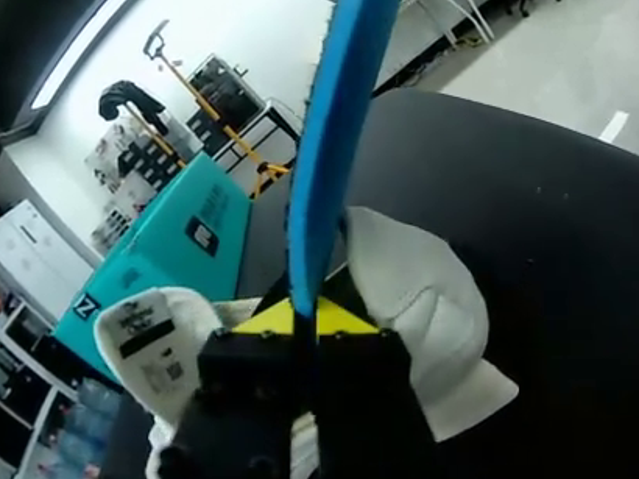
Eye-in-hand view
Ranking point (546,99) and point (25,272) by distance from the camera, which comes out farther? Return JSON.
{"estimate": "point (25,272)"}

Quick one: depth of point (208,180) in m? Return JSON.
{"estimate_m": 0.59}

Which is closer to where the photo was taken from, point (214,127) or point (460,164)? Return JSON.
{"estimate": "point (460,164)"}

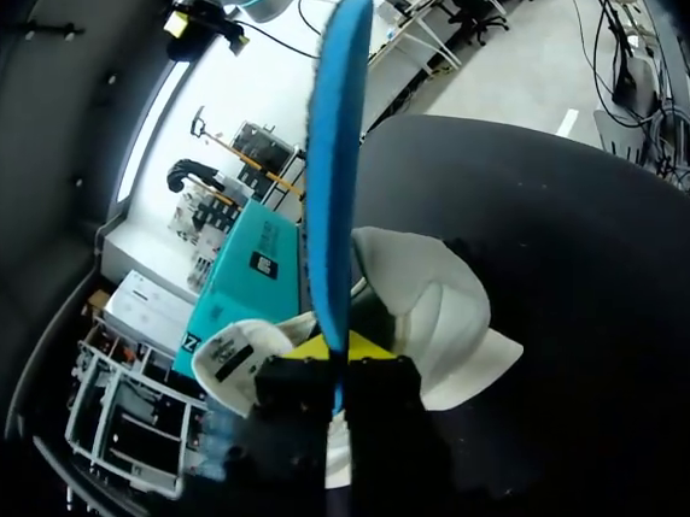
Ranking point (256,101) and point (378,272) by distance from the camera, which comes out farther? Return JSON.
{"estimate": "point (256,101)"}

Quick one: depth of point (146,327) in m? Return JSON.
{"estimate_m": 2.42}

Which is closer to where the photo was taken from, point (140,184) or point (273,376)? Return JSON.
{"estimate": "point (273,376)"}

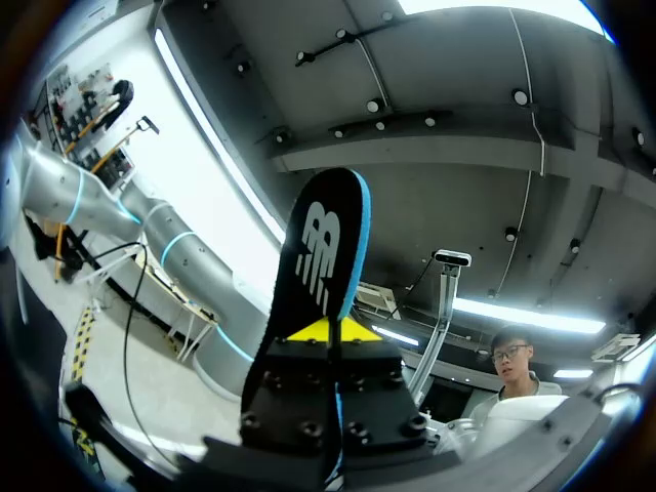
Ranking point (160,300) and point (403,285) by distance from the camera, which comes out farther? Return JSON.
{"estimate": "point (403,285)"}

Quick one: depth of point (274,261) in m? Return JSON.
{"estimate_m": 3.79}

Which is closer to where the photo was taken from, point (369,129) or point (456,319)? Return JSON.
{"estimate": "point (369,129)"}

